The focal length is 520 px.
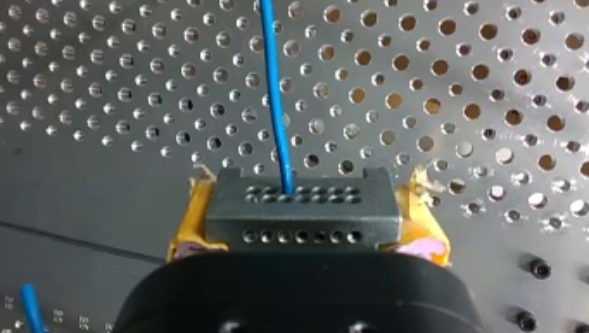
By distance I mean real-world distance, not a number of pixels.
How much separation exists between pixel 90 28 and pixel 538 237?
27.9cm

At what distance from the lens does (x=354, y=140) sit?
28.2 cm

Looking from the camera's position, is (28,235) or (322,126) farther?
(28,235)

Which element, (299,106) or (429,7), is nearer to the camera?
(429,7)

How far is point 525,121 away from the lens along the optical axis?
10.20 inches

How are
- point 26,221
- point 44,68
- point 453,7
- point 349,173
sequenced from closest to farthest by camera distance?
point 453,7
point 349,173
point 44,68
point 26,221

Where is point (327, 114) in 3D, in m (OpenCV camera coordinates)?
(0.018, -0.029, 0.284)

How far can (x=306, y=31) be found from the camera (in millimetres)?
280

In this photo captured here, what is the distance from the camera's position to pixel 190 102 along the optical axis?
30.8cm

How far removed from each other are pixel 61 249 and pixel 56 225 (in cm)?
1.6

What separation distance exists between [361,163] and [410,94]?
0.04m

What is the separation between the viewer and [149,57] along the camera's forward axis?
306 millimetres

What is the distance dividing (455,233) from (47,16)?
273 millimetres

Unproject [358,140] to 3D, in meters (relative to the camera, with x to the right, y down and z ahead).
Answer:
(0.035, -0.014, 0.282)

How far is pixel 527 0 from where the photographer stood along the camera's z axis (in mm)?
251

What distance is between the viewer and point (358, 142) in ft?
0.93

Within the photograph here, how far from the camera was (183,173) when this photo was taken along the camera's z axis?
1.026ft
